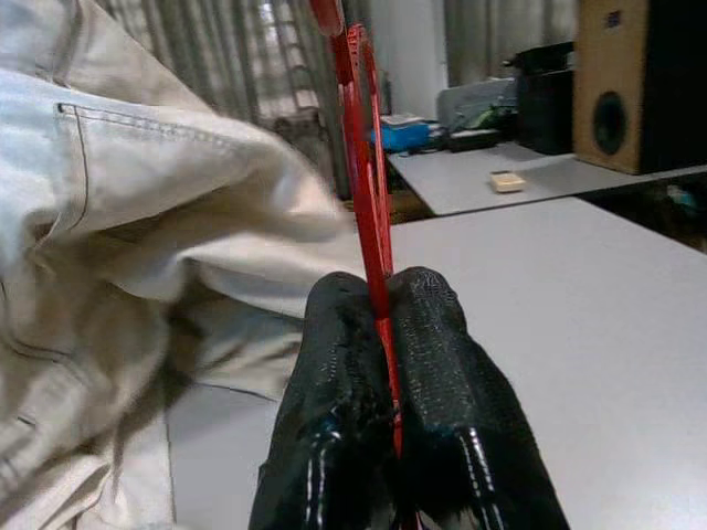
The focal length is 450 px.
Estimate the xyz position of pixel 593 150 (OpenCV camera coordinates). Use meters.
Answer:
(0.454, -0.215, 0.840)

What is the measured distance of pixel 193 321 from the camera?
34.0 cm

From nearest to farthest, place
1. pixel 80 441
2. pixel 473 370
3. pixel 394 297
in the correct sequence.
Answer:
1. pixel 473 370
2. pixel 394 297
3. pixel 80 441

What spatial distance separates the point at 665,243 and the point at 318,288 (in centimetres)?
52.2

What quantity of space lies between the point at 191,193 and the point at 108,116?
51 millimetres

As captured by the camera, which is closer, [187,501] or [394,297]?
[394,297]

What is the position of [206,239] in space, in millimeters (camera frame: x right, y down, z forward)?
(-87, -15, 261)

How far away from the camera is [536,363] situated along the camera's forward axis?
320 millimetres

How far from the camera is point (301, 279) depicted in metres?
0.27

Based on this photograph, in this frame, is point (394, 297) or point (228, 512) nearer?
point (394, 297)

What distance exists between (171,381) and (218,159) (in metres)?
0.19

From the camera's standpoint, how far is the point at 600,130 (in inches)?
31.90

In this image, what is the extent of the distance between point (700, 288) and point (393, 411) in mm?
429

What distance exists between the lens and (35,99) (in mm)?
198

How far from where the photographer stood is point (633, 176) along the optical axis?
2.434 ft

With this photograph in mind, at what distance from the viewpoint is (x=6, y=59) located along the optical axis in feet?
0.75

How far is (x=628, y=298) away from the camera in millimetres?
382

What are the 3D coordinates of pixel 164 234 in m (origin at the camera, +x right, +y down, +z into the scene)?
(-0.112, -0.017, 0.262)

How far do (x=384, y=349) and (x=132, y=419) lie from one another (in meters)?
0.29

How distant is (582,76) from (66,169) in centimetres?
90.5

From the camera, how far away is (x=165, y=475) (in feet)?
0.83

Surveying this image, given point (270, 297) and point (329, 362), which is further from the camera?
point (270, 297)

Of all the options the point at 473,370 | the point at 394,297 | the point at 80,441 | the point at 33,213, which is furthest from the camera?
the point at 80,441
